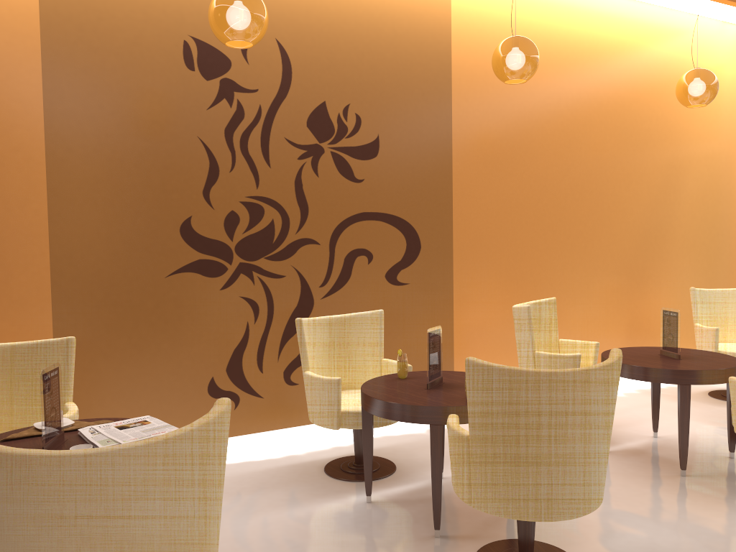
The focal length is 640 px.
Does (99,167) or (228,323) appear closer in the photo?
(99,167)

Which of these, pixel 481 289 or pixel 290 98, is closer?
pixel 290 98

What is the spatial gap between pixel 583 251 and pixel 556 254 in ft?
1.18

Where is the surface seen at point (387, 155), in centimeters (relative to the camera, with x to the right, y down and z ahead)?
(15, -97, 513)

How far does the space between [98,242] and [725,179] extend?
6.59m

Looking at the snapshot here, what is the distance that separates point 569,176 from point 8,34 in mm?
4683

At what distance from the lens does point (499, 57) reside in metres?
3.97

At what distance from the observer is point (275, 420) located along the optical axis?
4.77 m

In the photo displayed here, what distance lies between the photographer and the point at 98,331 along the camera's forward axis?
13.7ft

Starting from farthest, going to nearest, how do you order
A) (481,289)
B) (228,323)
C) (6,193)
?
(481,289)
(228,323)
(6,193)

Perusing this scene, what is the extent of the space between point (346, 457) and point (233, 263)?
5.20ft

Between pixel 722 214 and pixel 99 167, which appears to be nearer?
pixel 99 167

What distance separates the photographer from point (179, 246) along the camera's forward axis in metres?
4.39

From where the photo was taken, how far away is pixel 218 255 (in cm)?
452

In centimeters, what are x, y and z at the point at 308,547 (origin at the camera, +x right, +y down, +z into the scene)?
(-29, 134, 314)

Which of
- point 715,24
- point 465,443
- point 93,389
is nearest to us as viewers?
point 465,443

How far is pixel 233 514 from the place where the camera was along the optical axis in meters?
3.53

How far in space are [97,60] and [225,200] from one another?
1194 mm

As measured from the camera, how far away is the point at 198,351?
14.7 feet

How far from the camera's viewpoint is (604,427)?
264 cm

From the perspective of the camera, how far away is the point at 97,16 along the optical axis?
408 centimetres

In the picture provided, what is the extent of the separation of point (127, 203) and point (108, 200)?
12cm

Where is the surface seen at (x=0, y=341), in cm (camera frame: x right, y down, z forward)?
(-225, 40, 391)
